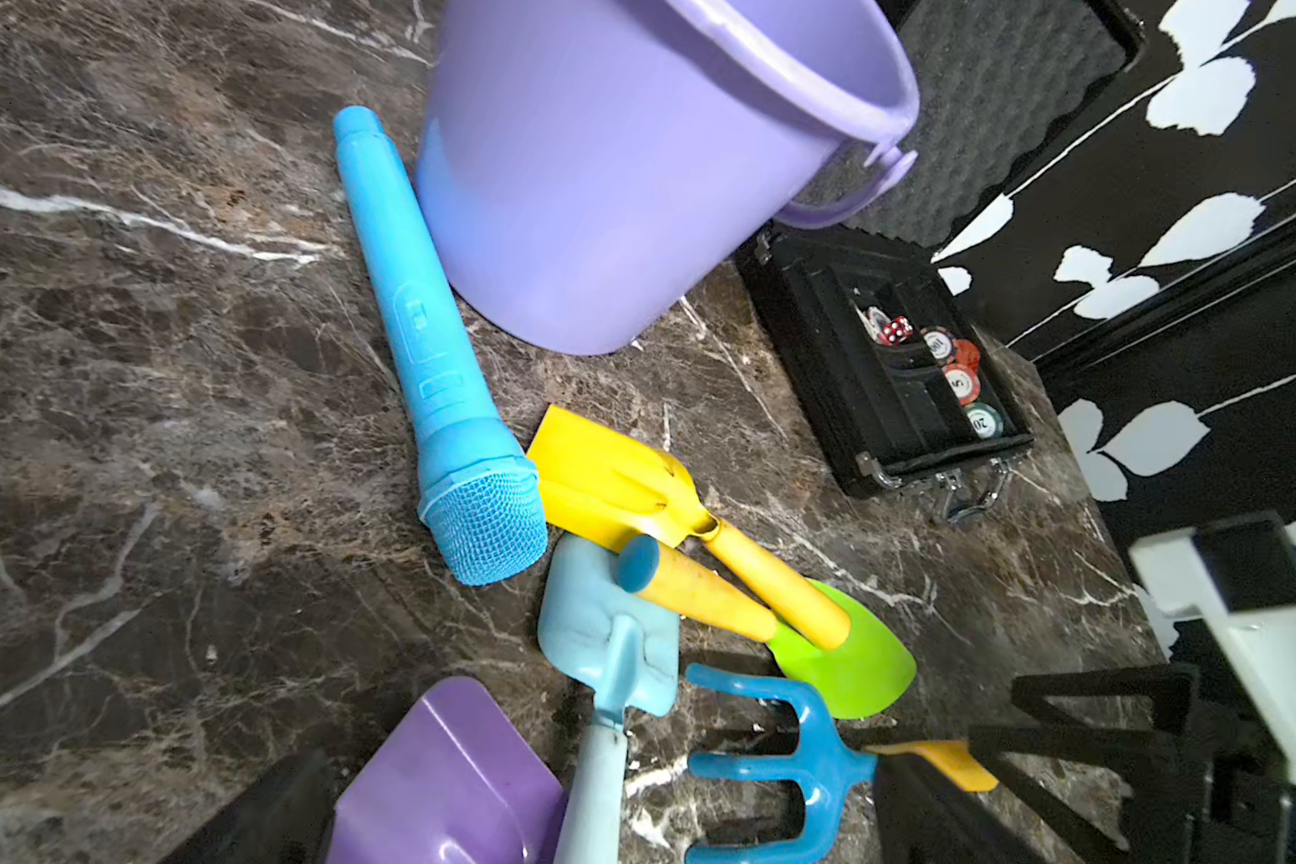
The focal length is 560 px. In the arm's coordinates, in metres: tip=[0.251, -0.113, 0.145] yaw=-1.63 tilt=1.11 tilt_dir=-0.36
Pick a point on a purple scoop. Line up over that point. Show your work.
Purple scoop: at (449, 813)
Spot straight below the gripper: (414, 805)
Offset right in the picture ≈ 0.013 m
Offset up in the picture ≈ -0.002 m
Picture right, in the arm's axes = (cos(yaw), sin(yaw)) = (cos(-1.63), sin(-1.63)) = (-0.059, -0.998)
Picture up, in the arm's axes = (-sin(yaw), cos(yaw)) = (0.998, -0.059)
Move = offset right × picture right + offset up × picture up = 0.013 × (-0.059, -0.998) + (-0.002) × (0.998, -0.059) = (-0.003, -0.013) m
Goal = tip + move = (0.251, -0.113) + (-0.003, -0.013) = (0.248, -0.126) m
Length of the move = √((-0.003)² + (-0.013)²) = 0.013 m
Lined up before moving (within 0.02 m)? 0.013 < 0.02, so yes
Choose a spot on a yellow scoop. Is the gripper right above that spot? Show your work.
Yellow scoop: at (616, 488)
Spot straight below the gripper: (414, 805)
Offset right in the picture ≈ 0.073 m
Offset up in the picture ≈ 0.125 m
Picture right, in the arm's axes = (cos(yaw), sin(yaw)) = (cos(-1.63), sin(-1.63)) = (-0.059, -0.998)
Picture up, in the arm's axes = (-sin(yaw), cos(yaw)) = (0.998, -0.059)
Move = offset right × picture right + offset up × picture up = 0.073 × (-0.059, -0.998) + 0.125 × (0.998, -0.059) = (0.120, -0.080) m
Goal = tip + move = (0.251, -0.113) + (0.120, -0.080) = (0.371, -0.193) m
Length of the move = √(0.120² + (-0.080)²) = 0.144 m
Lined up (within 0.02 m)? 0.144 ≥ 0.02, so no
